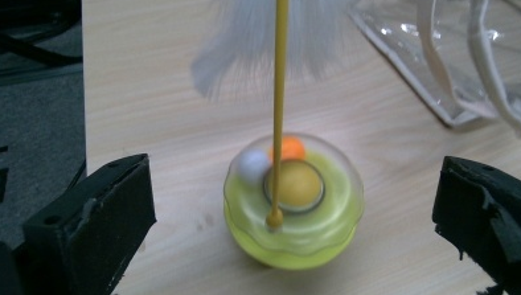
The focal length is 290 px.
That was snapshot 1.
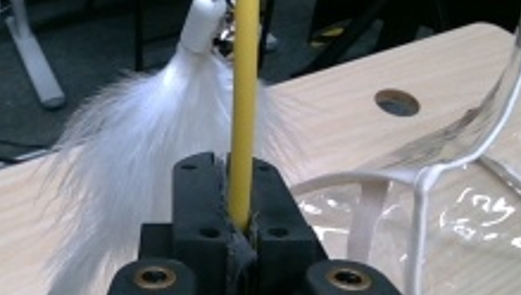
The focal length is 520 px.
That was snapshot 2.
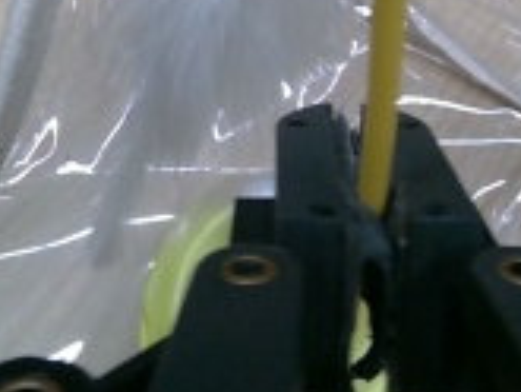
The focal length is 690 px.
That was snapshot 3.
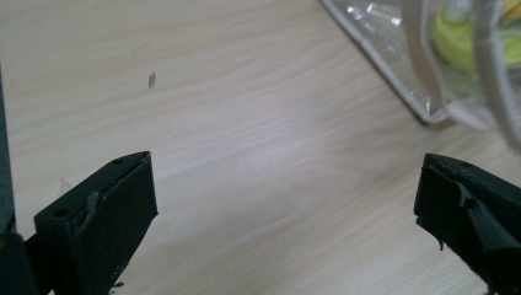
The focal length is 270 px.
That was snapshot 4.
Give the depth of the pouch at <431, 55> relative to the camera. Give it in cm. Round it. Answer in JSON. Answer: {"result_cm": 17}
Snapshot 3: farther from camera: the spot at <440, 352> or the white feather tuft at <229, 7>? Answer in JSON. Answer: {"result": "white feather tuft at <229, 7>"}
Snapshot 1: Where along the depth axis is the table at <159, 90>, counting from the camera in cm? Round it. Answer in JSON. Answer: {"result_cm": 29}
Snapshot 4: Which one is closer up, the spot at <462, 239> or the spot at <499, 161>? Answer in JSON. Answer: {"result": "spot at <462, 239>"}
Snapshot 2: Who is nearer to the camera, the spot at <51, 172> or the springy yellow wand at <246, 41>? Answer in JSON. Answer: {"result": "springy yellow wand at <246, 41>"}
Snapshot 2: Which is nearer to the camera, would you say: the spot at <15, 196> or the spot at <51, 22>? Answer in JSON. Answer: {"result": "spot at <15, 196>"}
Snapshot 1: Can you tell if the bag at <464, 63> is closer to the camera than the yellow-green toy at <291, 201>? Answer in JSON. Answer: {"result": false}
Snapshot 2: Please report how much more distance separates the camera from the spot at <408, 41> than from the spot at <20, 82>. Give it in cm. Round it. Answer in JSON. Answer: {"result_cm": 24}
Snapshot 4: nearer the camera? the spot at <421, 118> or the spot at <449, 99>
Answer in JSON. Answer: {"result": "spot at <449, 99>"}
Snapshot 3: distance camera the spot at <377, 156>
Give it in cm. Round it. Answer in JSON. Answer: {"result_cm": 9}
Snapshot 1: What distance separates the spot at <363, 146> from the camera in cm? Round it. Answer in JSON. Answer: {"result_cm": 26}
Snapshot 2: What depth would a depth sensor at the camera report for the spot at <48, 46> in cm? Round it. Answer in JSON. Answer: {"result_cm": 171}
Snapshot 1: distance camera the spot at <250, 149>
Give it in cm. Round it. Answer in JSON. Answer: {"result_cm": 19}
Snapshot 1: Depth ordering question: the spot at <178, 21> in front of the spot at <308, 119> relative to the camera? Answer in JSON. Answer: {"result": false}
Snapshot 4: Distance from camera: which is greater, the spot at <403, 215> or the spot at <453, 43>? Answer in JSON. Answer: {"result": "spot at <453, 43>"}
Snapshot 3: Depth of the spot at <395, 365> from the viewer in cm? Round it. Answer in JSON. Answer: {"result_cm": 9}
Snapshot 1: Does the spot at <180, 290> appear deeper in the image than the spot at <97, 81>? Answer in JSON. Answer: {"result": false}
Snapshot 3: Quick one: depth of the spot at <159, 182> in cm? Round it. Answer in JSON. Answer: {"result_cm": 27}
